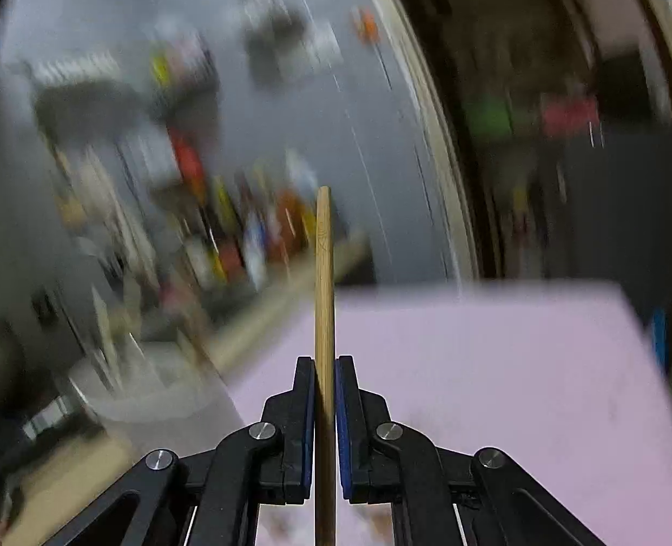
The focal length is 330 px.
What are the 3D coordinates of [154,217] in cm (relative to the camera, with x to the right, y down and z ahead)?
(-54.5, -17.2, 89.0)

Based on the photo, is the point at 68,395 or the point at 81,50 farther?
the point at 81,50

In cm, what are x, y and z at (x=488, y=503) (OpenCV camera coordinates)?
(3.3, 4.8, 5.2)

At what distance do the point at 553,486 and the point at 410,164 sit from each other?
697mm

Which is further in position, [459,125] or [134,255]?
[459,125]

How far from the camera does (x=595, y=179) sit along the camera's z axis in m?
0.788

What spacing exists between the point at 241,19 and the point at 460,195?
69.6cm

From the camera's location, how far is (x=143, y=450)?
0.192 meters

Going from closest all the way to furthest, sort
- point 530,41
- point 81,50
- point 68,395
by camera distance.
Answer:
point 68,395
point 81,50
point 530,41

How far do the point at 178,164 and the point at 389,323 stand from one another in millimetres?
830

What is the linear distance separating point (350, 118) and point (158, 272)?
66.6cm

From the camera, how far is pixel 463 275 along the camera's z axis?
0.793 meters

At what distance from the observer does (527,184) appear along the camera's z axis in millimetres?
1671

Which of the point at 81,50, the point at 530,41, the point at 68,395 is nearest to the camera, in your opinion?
the point at 68,395

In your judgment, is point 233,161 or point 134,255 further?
point 233,161

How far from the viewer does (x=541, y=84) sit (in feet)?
4.554

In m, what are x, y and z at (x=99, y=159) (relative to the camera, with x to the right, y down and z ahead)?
(-0.662, -0.328, 0.728)

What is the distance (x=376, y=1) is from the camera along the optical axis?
579 mm

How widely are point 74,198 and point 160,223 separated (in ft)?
0.960

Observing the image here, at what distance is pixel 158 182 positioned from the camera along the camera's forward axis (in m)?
0.843

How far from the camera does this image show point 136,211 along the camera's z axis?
837 mm

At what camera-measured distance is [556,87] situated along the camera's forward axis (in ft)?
4.426

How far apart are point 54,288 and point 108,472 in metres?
0.591
